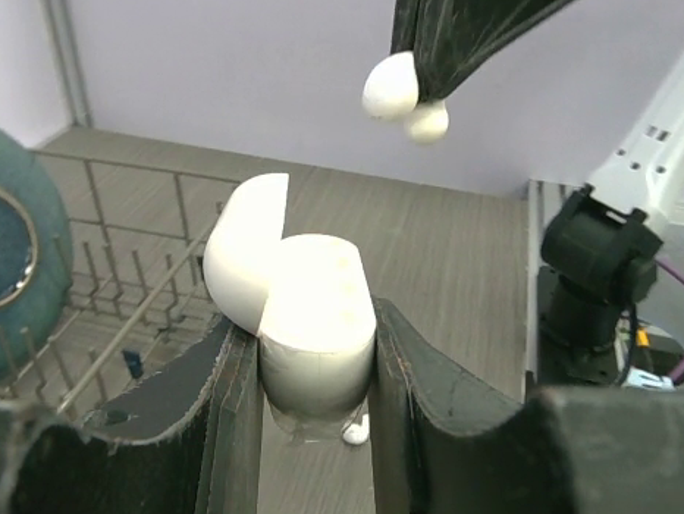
**Please verify whether the lens is less than 1000 mm from the surface at 333,131.**
yep

**Say whether the surface at 237,502 sits closer to the lens than the surface at 112,372 does.**
yep

**So how far away from us is the surface at 513,335 in this picture? Answer in mm.**
564 mm

**Say how far the surface at 333,131 is from the surface at 513,335. Answer in mm.**
412 mm

**Tell me the distance between the surface at 248,379 and the surface at 129,345. Answer in mm.**
460 mm

**How far into the scene is the surface at 129,345, counting from the camera? Answer in mm.**
522 mm

**Work out how far the surface at 248,379 is from the camera's viewpoint. Answer in mm.**
102 mm

